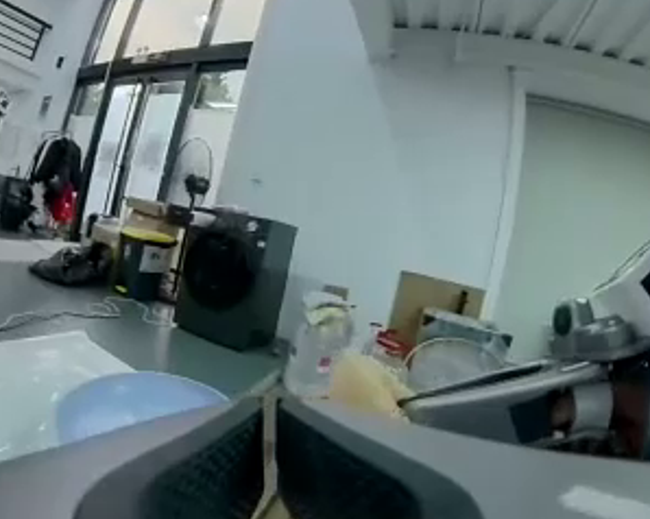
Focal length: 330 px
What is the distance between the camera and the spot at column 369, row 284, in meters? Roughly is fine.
Seen from the camera, the spot at column 369, row 284 lies at a depth of 2.5 metres.
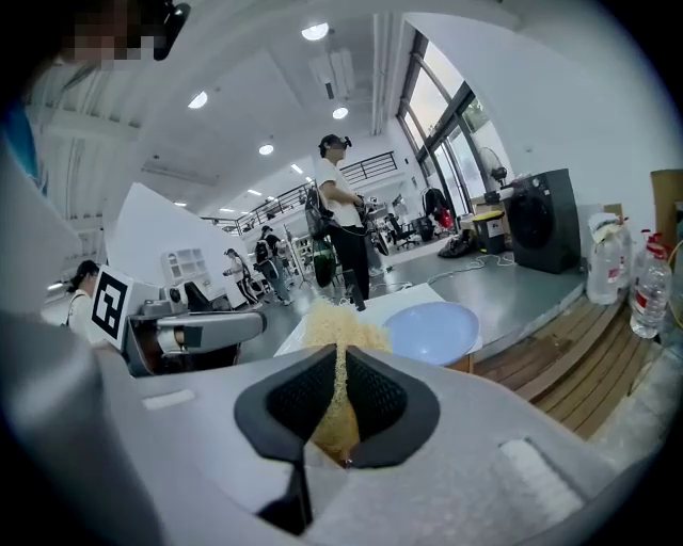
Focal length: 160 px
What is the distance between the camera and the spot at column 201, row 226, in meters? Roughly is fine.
Seen from the camera, the spot at column 201, row 226 lies at a depth of 3.5 metres.
